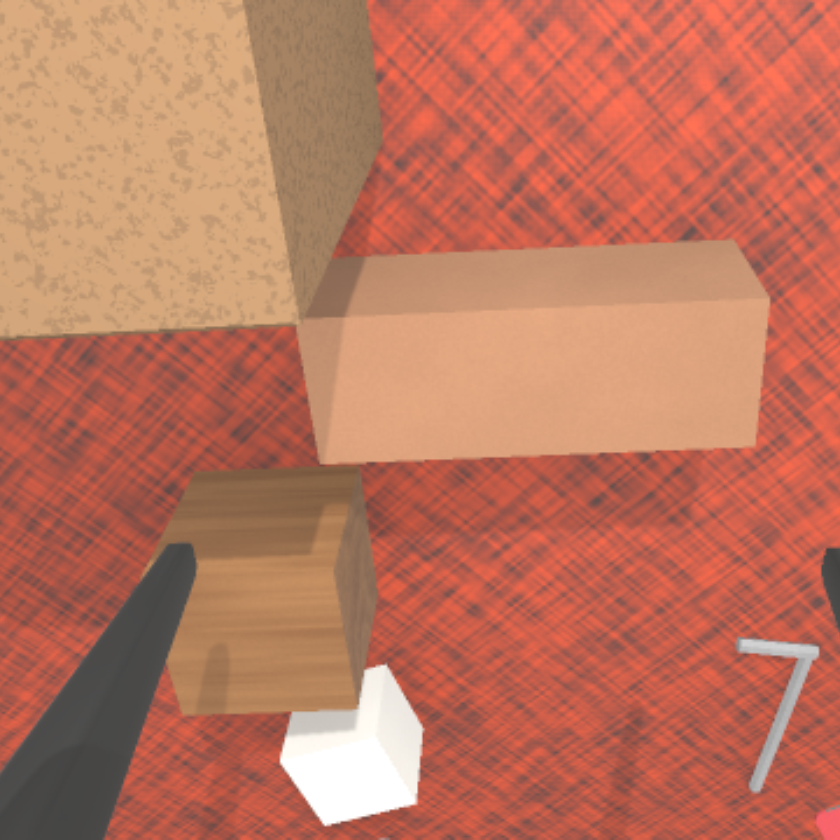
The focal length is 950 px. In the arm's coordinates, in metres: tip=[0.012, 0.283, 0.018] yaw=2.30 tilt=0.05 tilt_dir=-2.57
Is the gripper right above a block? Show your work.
Block: pixel (535, 353)
Going straight down, the gripper lands at: (507, 400)
Gap right in the image ≈ 0.004 m
Gap up in the image ≈ 0.009 m
Image right, in the arm's axes = (cos(yaw), sin(yaw)) = (cos(2.30), sin(2.30)) = (-0.666, 0.746)
Image up, in the arm's axes = (-sin(yaw), cos(yaw)) = (-0.746, -0.666)
Move = gap right × image right + gap up × image up = 0.004 × (-0.666, 0.746) + 0.009 × (-0.746, -0.666) = (-0.009, -0.003) m
Target = tip + move = (0.012, 0.283) + (-0.009, -0.003) = (0.003, 0.280) m
Distance to move = √((-0.009)² + (-0.003)²) = 0.009 m
Lined up (within 0.02 m)? 0.009 < 0.02, so yes
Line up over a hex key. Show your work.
Hex key: pixel (789, 696)
Going straight down, the gripper lands at: (507, 400)
Gap right in the image ≈ 0.074 m
Gap up in the image ≈ -0.103 m
Image right, in the arm's axes = (cos(yaw), sin(yaw)) = (cos(2.30), sin(2.30)) = (-0.666, 0.746)
Image up, in the arm's axes = (-sin(yaw), cos(yaw)) = (-0.746, -0.666)
Move = gap right × image right + gap up × image up = 0.074 × (-0.666, 0.746) + (-0.103) × (-0.746, -0.666) = (0.028, 0.124) m
Target = tip + move = (0.012, 0.283) + (0.028, 0.124) = (0.040, 0.407) m
Distance to move = √(0.028² + 0.124²) = 0.127 m
Lined up already (within 0.02 m)? 0.127 ≥ 0.02, so no
